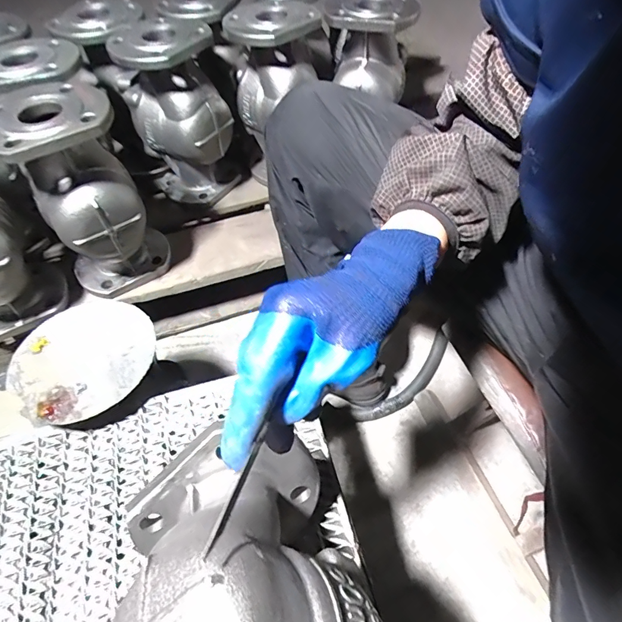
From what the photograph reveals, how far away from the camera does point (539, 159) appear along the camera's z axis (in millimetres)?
233

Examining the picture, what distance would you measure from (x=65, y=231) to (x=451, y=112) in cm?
49.3

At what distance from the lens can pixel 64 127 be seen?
1.533ft

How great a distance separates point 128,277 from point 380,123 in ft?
1.587

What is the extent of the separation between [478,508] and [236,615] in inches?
19.30

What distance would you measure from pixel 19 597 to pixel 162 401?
215 mm

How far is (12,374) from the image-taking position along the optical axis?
474 mm

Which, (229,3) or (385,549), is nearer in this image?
(385,549)

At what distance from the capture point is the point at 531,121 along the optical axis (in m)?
0.232

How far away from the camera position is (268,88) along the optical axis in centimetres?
71.3

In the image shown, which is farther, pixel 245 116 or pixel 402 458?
pixel 245 116

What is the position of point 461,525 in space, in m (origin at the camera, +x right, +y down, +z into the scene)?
(0.211, 0.301, 0.571)

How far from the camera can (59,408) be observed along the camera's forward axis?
0.446m

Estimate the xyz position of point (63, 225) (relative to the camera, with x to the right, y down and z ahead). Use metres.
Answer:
(-0.327, -0.114, 0.540)

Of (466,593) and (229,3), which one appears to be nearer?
(466,593)

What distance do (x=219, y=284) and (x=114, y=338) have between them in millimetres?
269

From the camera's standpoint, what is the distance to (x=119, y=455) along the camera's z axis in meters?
0.457

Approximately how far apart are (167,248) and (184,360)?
0.210m

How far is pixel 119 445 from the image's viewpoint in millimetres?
465

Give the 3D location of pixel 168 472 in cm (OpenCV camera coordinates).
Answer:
(-11.4, 13.0, 32.8)

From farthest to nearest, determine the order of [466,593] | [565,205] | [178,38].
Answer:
1. [178,38]
2. [466,593]
3. [565,205]

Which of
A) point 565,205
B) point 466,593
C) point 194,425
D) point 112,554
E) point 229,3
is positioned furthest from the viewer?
point 229,3

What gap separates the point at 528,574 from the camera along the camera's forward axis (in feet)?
1.696
